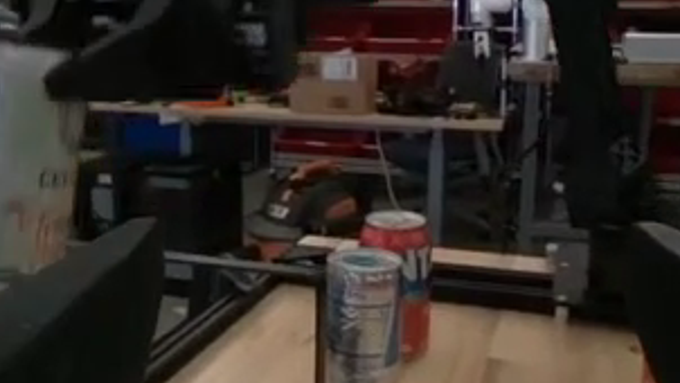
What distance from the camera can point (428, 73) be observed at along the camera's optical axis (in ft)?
10.00

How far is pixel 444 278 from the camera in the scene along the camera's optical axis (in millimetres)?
829

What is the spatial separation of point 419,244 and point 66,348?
1.886 ft

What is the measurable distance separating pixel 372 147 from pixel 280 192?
0.79 m

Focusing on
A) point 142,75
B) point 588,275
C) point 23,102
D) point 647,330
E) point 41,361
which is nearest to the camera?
point 41,361

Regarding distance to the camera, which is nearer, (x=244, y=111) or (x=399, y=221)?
(x=399, y=221)

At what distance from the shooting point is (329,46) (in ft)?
13.29

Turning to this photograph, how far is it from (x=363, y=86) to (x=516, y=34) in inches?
24.04

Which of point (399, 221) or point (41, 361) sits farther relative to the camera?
point (399, 221)

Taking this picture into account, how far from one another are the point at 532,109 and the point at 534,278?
1.91m

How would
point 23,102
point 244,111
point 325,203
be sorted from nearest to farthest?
point 23,102 < point 325,203 < point 244,111

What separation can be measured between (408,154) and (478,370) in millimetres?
2568

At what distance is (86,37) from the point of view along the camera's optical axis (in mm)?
379

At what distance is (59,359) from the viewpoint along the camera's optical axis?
0.07 m

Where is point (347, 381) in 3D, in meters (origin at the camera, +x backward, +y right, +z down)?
(-0.507, 0.005, 0.128)

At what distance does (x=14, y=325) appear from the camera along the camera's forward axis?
0.07 metres

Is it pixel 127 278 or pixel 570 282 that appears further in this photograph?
pixel 570 282

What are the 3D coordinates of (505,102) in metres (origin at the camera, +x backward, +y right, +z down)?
(-2.744, 0.627, -0.340)

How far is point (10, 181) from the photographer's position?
0.30 meters

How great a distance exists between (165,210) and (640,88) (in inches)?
76.70

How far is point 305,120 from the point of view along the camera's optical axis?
2.79 metres

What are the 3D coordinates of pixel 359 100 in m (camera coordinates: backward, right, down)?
(-2.813, 0.074, -0.356)

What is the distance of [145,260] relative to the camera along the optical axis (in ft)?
0.30
